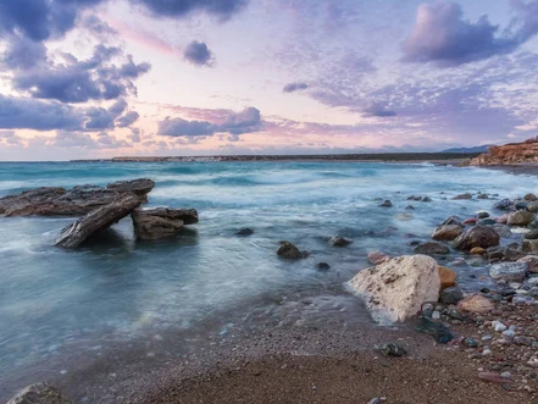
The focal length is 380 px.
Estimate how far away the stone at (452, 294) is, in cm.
546.1
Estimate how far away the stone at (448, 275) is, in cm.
607.4
